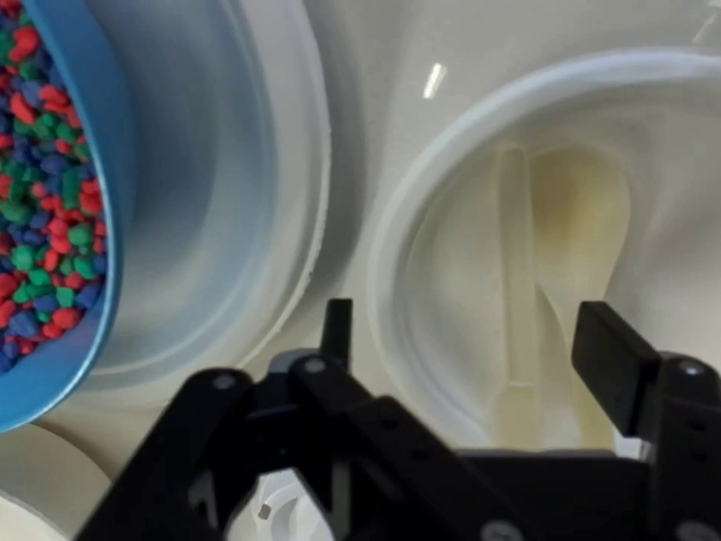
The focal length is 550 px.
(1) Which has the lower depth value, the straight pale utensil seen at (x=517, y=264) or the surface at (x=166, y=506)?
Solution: surface at (x=166, y=506)
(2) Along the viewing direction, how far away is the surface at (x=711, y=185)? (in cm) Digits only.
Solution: 16
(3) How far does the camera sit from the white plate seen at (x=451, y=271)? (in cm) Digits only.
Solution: 19
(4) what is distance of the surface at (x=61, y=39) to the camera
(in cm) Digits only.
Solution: 11
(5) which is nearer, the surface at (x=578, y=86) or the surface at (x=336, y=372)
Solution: surface at (x=336, y=372)
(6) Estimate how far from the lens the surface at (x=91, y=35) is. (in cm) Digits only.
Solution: 15
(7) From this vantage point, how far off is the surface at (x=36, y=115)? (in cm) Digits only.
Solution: 15
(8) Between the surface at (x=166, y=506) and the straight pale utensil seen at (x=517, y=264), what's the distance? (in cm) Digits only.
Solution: 13
